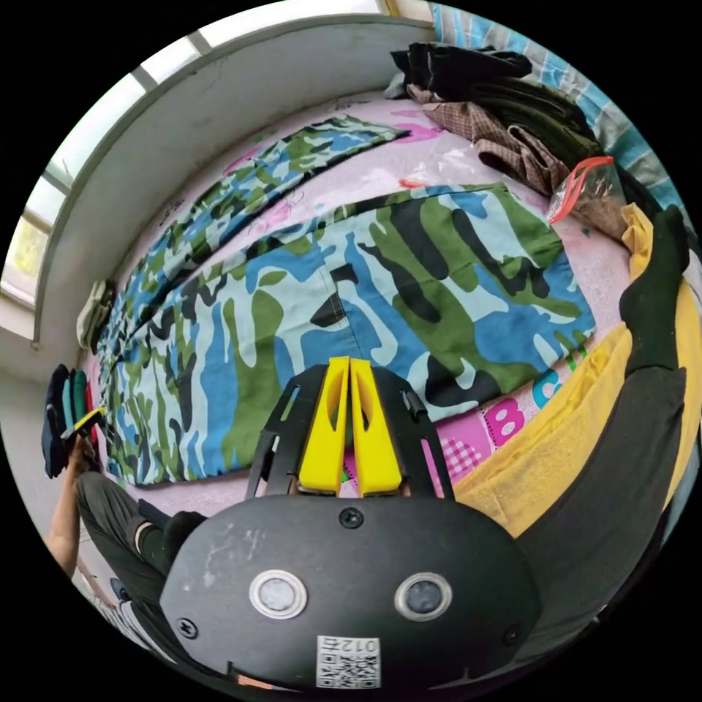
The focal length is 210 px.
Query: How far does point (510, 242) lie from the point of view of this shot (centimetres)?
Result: roughly 19 cm
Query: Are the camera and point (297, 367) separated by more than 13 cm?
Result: yes
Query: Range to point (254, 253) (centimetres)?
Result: roughly 27 cm
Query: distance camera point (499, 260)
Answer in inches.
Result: roughly 8 in
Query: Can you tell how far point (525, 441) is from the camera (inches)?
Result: roughly 6 in
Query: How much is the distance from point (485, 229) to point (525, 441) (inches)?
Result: roughly 10 in
